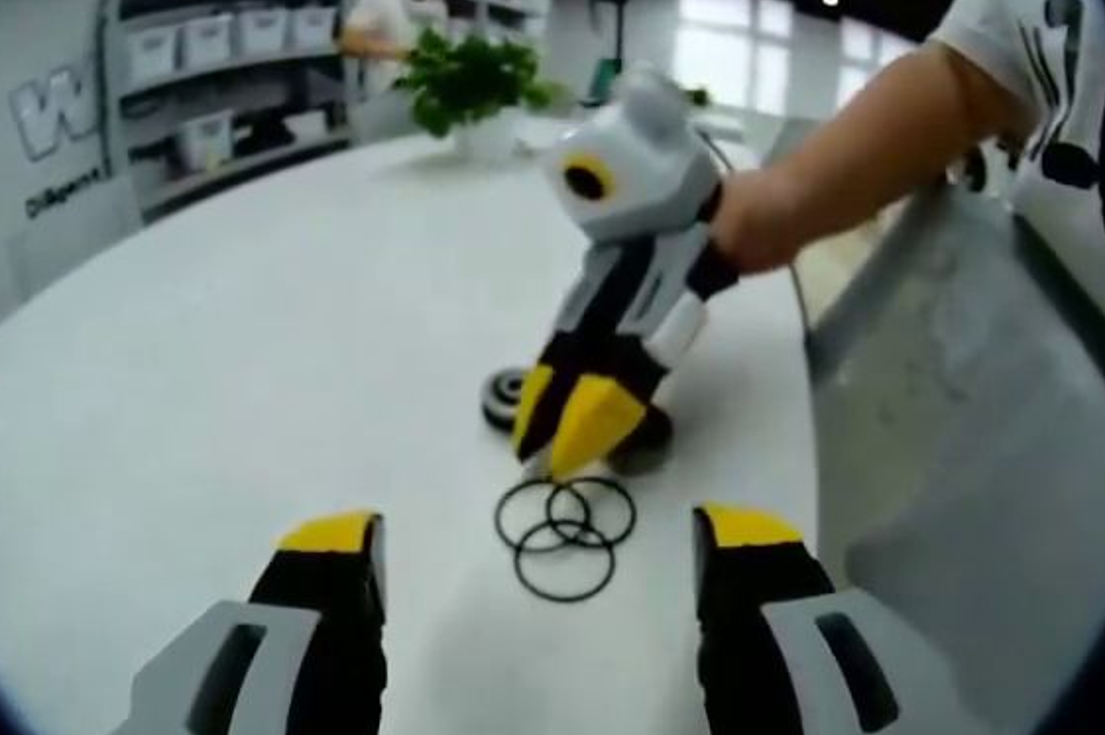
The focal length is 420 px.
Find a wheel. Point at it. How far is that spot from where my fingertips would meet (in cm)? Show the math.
Where the fingertips would meet: pixel (544, 518), depth: about 11.6 cm
Wheel: pixel (502, 394), depth: about 22.9 cm
Ahead = object depth - fingertip depth = 22.9 - 11.6 = 11.3 cm
Right of the fingertips: about -2.0 cm
Down from the fingertips: about -1.9 cm
Total distance = sqrt(ahead^2 + right^2 + down^2) = sqrt(11.3^2 + (-2.0)^2 + (-1.9)^2) = 11.6 cm
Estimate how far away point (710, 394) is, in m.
0.257
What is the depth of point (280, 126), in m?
1.918
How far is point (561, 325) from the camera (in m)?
0.225
